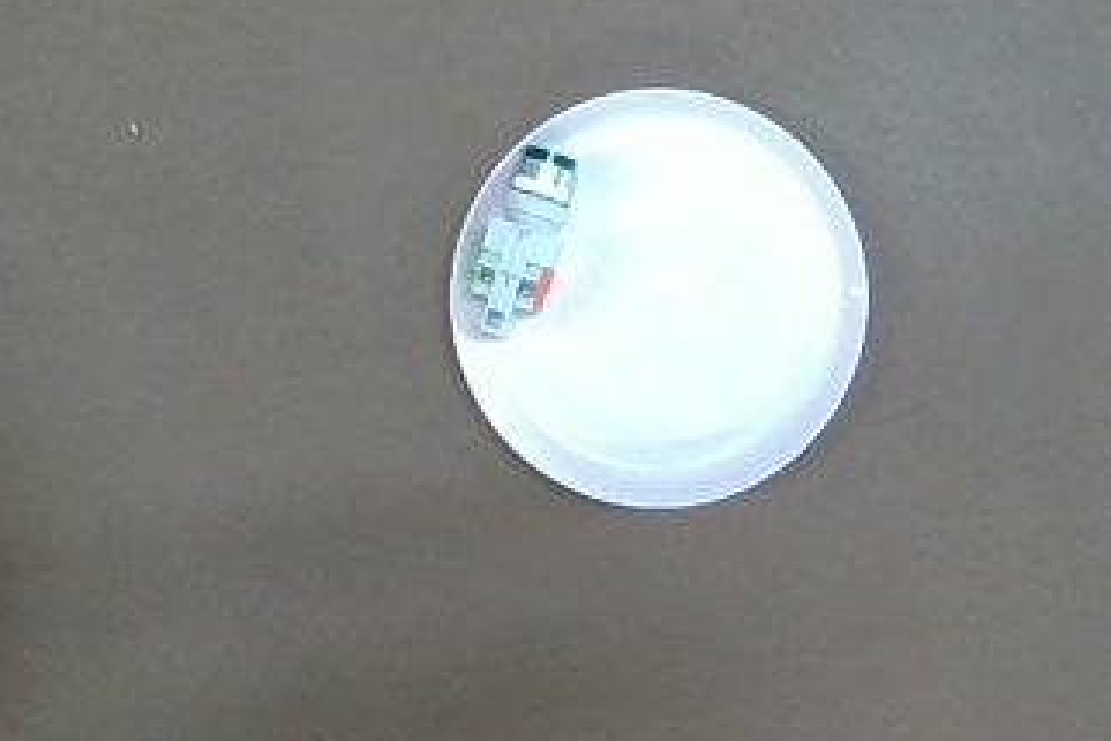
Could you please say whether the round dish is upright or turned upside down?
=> The dish is upright, with its open side facing up.
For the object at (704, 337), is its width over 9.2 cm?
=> Yep
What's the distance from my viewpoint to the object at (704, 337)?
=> 60.8 cm from the camera.
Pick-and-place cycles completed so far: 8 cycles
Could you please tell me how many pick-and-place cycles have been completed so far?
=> So far, 8 cycles have been completed.
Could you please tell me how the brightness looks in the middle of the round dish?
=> Very bright and overexposed.
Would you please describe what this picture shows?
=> A round, whitish dish sits on a plain brownish-grey surface, with a small pale plastic object with green and red parts lying near its left edge.
